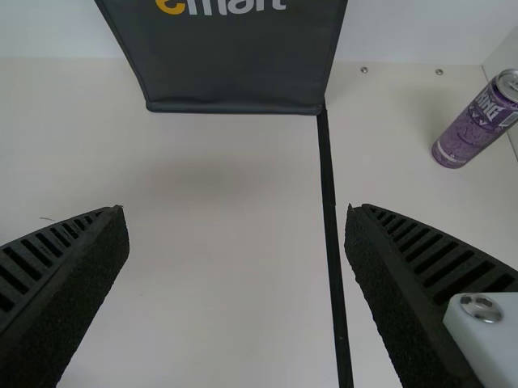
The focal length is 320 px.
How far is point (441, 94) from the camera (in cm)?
56.5
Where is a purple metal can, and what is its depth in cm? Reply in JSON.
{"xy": [473, 129], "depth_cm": 41.8}
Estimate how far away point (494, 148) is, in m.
0.519
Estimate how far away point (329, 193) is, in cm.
48.0
